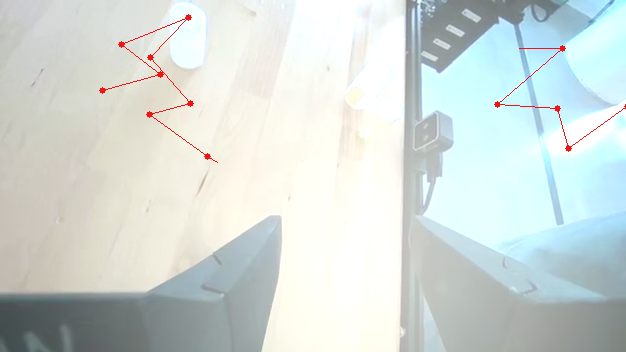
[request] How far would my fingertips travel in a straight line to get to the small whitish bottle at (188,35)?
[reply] 11.3 in.
